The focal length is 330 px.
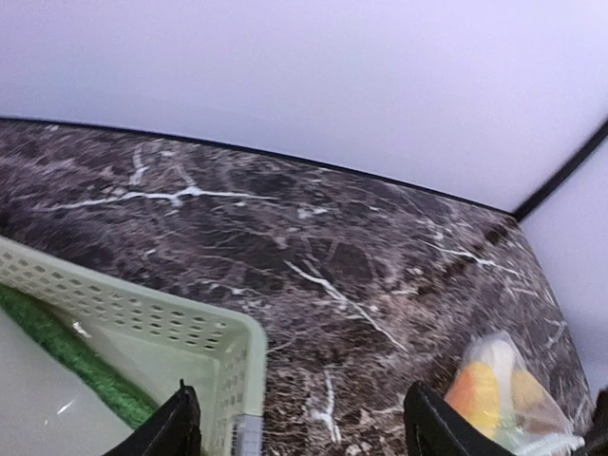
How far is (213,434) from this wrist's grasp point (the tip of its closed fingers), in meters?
0.166

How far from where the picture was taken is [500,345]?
32.5cm

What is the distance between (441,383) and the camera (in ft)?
1.072

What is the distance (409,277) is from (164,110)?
396 millimetres

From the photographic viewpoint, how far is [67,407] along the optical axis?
17.9cm

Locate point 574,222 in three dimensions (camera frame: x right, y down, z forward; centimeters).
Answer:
(69.3, -1.6, 60.4)

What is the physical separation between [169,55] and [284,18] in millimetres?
143

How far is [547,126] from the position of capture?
51.4cm

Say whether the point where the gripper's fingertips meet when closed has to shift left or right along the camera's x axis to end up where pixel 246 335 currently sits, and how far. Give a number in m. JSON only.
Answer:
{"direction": "left", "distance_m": 0.035}

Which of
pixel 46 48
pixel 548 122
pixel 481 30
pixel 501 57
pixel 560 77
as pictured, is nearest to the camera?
pixel 46 48

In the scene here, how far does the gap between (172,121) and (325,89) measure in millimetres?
212

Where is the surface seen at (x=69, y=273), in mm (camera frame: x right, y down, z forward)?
(-145, 28, 173)

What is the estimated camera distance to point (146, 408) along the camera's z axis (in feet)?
0.647

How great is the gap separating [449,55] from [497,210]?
0.483m

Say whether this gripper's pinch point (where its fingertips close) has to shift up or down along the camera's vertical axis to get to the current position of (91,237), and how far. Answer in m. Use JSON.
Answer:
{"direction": "up", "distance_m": 0.045}

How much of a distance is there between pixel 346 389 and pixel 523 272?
1.678 feet

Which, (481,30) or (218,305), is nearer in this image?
(218,305)

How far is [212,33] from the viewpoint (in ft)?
1.061

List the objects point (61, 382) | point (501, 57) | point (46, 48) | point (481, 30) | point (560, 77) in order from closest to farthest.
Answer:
point (61, 382) < point (46, 48) < point (481, 30) < point (501, 57) < point (560, 77)

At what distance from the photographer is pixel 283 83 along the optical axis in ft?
1.297

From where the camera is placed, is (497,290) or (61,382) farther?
(497,290)

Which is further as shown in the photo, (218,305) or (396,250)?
(396,250)

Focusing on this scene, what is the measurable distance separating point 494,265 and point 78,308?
61.7 cm

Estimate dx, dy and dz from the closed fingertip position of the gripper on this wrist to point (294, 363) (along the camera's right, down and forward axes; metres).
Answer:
(-0.003, 0.070, 0.191)

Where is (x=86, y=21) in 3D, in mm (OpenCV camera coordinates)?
(-241, -240, 268)

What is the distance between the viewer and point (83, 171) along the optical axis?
311mm

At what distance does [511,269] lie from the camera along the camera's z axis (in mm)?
542
